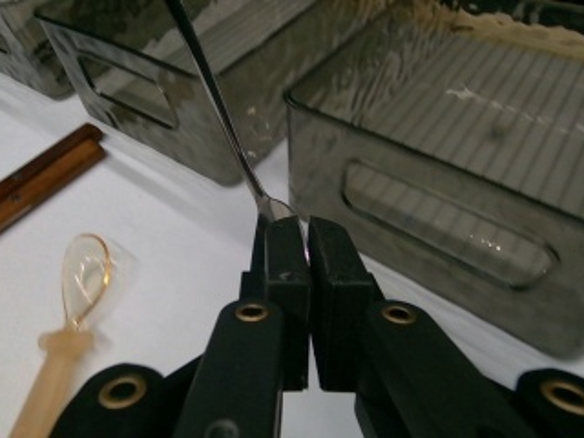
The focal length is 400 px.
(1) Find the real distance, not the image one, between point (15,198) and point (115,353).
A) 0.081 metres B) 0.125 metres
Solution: B
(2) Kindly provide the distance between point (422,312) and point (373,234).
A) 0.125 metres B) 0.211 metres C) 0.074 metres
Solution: A
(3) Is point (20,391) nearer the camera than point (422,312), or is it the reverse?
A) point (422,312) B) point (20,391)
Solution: A
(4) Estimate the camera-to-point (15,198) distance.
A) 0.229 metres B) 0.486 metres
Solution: A
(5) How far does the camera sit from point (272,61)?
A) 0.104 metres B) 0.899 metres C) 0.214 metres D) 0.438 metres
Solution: C
